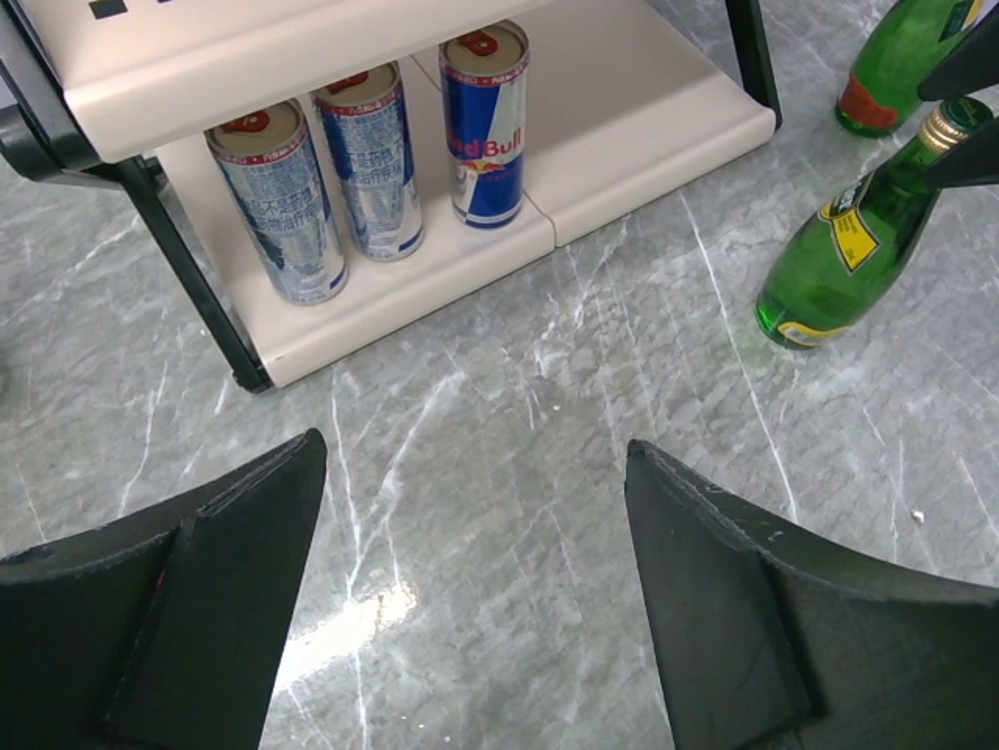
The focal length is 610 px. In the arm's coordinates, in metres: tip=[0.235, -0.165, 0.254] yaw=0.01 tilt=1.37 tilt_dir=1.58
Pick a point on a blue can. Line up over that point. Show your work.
Blue can: pixel (484, 63)
Spot straight below the gripper: (471, 600)
Offset right in the picture ~ -0.002 m
Offset up in the picture ~ 0.262 m
Picture right, in the arm's axes = (cos(yaw), sin(yaw)) = (cos(0.01), sin(0.01)) = (1.000, 0.010)
Picture up, in the arm's axes = (-sin(yaw), cos(yaw)) = (-0.010, 1.000)
Move = offset right * picture right + offset up * picture up = -0.002 * (1.000, 0.010) + 0.262 * (-0.010, 1.000) = (-0.005, 0.262) m
Goal = tip + move = (0.235, -0.165) + (-0.005, 0.262) = (0.230, 0.097) m
Distance to move = sqrt((-0.005)**2 + 0.262**2) = 0.262 m
Lined up already (within 0.02 m)? 0.262 >= 0.02, so no
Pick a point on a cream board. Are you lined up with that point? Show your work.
Cream board: pixel (632, 116)
Spot straight below the gripper: (471, 600)
Offset right in the picture ~ 0.122 m
Offset up in the picture ~ 0.383 m
Picture right, in the arm's axes = (cos(yaw), sin(yaw)) = (cos(0.01), sin(0.01)) = (1.000, 0.010)
Picture up, in the arm's axes = (-sin(yaw), cos(yaw)) = (-0.010, 1.000)
Move = offset right * picture right + offset up * picture up = 0.122 * (1.000, 0.010) + 0.383 * (-0.010, 1.000) = (0.118, 0.384) m
Goal = tip + move = (0.235, -0.165) + (0.118, 0.384) = (0.353, 0.219) m
Distance to move = sqrt(0.118**2 + 0.384**2) = 0.402 m
Lined up (within 0.02 m)? 0.402 >= 0.02, so no
